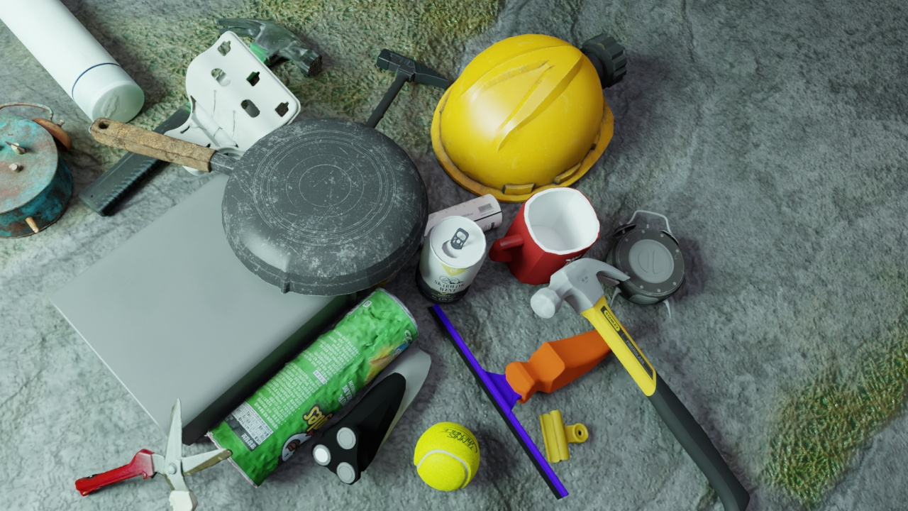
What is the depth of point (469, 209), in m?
0.740
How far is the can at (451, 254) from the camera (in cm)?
69.6
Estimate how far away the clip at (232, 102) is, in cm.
73.3
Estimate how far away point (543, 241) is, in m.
0.697
